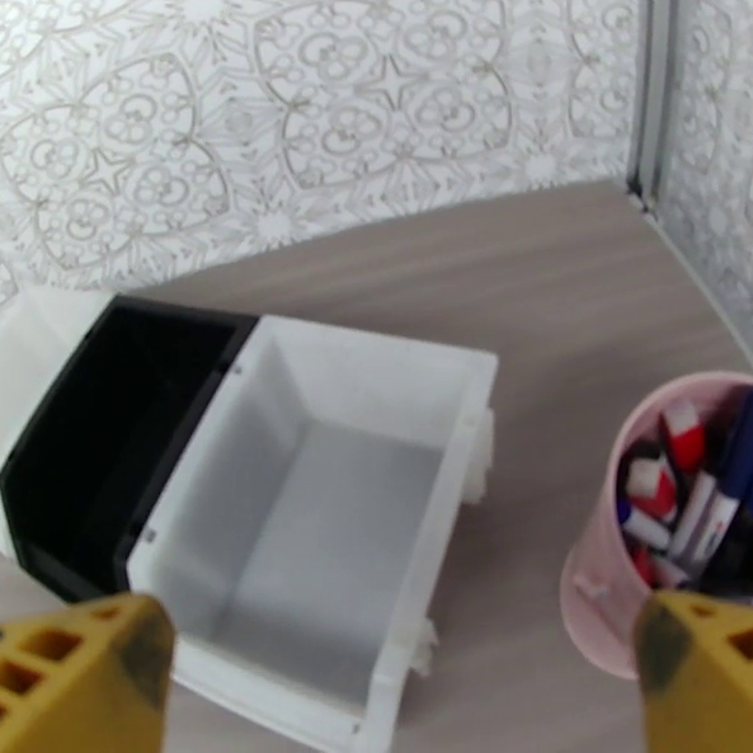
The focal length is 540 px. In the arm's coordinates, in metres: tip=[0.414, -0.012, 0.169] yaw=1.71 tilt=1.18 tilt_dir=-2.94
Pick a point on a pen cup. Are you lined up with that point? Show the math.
Pen cup: pixel (719, 516)
Spot straight below the gripper: (469, 694)
Error right in the picture ≈ 0.097 m
Error up in the picture ≈ 0.041 m
Picture right, in the arm's axes = (cos(yaw), sin(yaw)) = (cos(1.71), sin(1.71)) = (-0.139, 0.990)
Picture up, in the arm's axes = (-sin(yaw), cos(yaw)) = (-0.990, -0.139)
Move = error right × picture right + error up × picture up = 0.097 × (-0.139, 0.990) + 0.041 × (-0.990, -0.139) = (-0.054, 0.090) m
New position = tip + move = (0.414, -0.012) + (-0.054, 0.090) = (0.360, 0.078) m
Distance to move = √((-0.054)² + 0.090²) = 0.105 m
Lined up (within 0.02 m)? 0.105 ≥ 0.02, so no
